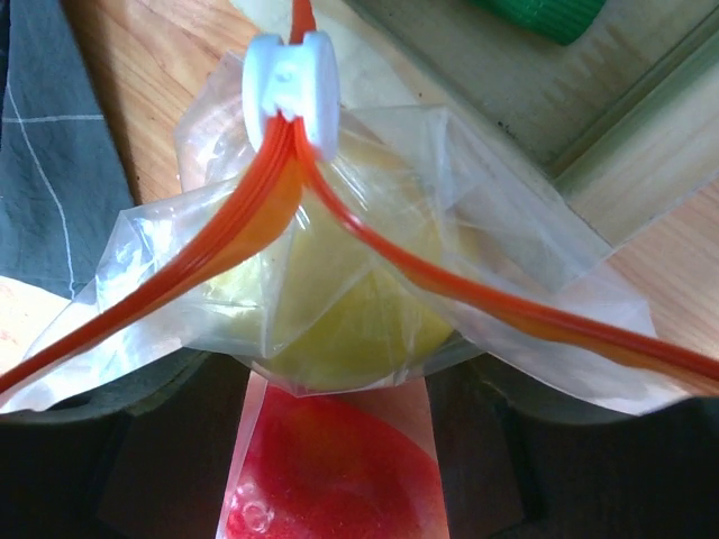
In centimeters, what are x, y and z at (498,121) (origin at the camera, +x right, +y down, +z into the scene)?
(4.2, -4.3, 12.9)

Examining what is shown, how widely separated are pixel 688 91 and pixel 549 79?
0.165ft

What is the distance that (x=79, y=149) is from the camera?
0.173m

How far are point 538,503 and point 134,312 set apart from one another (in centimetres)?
7.9

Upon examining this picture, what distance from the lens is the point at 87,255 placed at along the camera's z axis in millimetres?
197

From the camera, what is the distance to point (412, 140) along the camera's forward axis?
89 millimetres

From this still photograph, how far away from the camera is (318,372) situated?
9.9cm

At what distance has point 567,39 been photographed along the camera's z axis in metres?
0.110

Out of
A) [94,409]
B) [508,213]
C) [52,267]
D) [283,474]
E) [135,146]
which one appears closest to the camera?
[94,409]

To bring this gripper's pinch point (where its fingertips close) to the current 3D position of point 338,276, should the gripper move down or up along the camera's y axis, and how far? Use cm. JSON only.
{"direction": "up", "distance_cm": 1.7}

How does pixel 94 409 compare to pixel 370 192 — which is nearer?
pixel 94 409

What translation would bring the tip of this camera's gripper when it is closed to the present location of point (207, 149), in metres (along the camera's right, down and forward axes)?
(-0.048, -0.063, 0.011)

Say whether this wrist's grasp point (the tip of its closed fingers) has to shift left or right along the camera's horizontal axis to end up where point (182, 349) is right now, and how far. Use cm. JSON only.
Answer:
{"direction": "left", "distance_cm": 3.6}

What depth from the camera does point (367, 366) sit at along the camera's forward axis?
99 millimetres

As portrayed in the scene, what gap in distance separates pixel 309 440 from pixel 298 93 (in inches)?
4.60

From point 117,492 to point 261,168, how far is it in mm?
57

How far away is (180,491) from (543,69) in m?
0.136

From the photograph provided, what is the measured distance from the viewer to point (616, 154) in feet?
0.269

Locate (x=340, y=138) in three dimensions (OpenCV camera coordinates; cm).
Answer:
(-0.3, -2.7, 9.1)

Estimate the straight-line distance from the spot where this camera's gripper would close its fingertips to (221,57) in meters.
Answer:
0.102

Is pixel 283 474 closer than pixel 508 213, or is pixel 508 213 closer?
pixel 508 213

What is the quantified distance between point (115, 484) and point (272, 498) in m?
0.094

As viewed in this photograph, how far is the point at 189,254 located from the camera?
8.4 centimetres

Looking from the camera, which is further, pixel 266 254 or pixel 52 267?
pixel 52 267

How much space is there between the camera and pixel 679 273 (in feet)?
0.430

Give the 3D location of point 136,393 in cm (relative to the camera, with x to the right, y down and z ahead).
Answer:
(-4.0, 2.3, 8.0)

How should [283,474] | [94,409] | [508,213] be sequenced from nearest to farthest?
1. [94,409]
2. [508,213]
3. [283,474]
